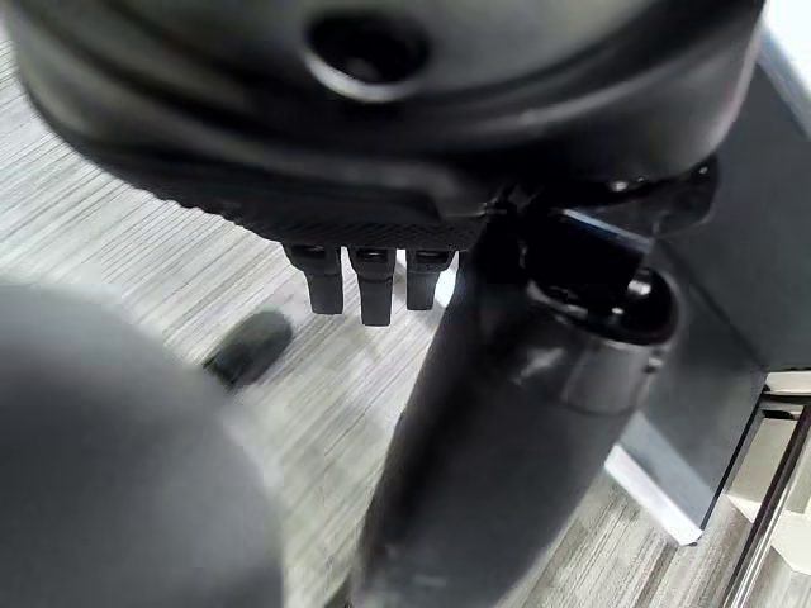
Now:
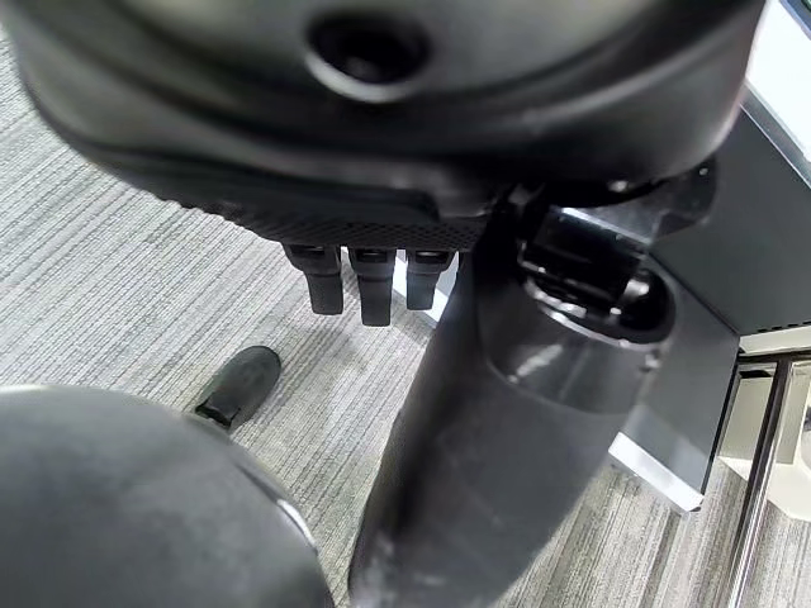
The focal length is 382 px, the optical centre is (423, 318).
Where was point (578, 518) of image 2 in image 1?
[567, 535]
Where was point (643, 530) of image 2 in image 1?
[634, 557]
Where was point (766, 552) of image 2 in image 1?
[761, 602]
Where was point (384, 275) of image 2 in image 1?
on the gripper
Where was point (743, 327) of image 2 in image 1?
[771, 363]
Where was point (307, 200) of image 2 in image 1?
on the gripper
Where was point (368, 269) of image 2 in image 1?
on the gripper
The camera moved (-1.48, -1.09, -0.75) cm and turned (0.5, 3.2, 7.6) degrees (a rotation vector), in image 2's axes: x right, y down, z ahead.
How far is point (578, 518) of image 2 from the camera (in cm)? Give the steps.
Same point in image 1: (567, 535)
Lens distortion: small
With the camera's turn undone = (567, 535) rotated by (-0.5, -3.2, -7.6) degrees = (571, 516)
Disparity in x = 571 - 578 = -7 px, too small to triangulate
Estimated depth ≈ 70.3 cm
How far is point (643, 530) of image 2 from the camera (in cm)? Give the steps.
Same point in image 1: (634, 557)
Lens distortion: small
With the camera's turn undone = (634, 557) rotated by (-0.5, -3.2, -7.6) degrees = (637, 526)
Disparity in x = 637 - 643 = -6 px, too small to triangulate
Estimated depth ≈ 74.3 cm
